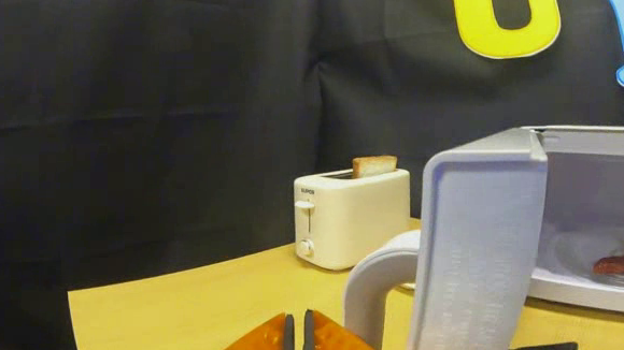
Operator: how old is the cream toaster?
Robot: can't tell from the photo
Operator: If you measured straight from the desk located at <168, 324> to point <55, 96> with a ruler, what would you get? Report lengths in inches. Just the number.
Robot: 25.4
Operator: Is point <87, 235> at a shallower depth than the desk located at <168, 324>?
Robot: No
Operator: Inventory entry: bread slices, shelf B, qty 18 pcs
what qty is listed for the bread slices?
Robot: The entry lists 18 pcs.
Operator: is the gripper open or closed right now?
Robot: The fingers look nearly closed, with just a small gap between the tips.
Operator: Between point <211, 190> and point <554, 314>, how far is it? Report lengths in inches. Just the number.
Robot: 32.2
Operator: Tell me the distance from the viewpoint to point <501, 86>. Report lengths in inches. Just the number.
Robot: 27.7
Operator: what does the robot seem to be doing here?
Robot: It looks like a kitchen food-handling task with a toaster and an open microwave-like appliance, but the exact step isn't clear.
